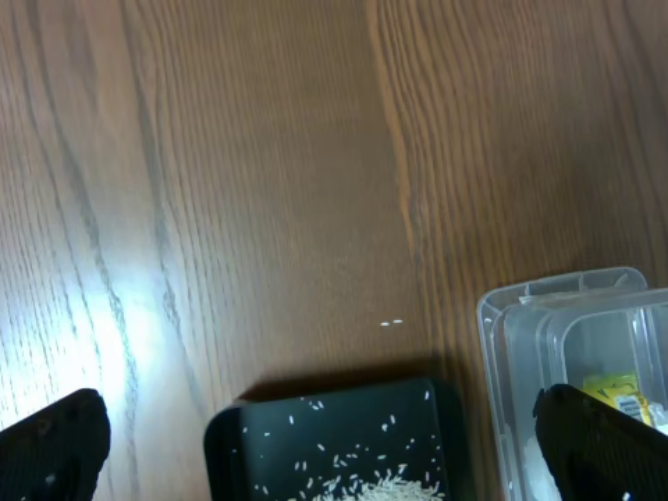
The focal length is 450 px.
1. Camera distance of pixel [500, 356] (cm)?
Estimated at 37.1 cm.
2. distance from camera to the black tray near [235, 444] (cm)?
I'd say 35.5 cm.
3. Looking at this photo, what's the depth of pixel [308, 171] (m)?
That's 0.363 m.
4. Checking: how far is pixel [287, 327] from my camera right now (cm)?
I'd estimate 36.1 cm.
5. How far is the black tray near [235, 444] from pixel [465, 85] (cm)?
Roughly 34.5 cm in a straight line.
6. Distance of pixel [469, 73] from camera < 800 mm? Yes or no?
yes
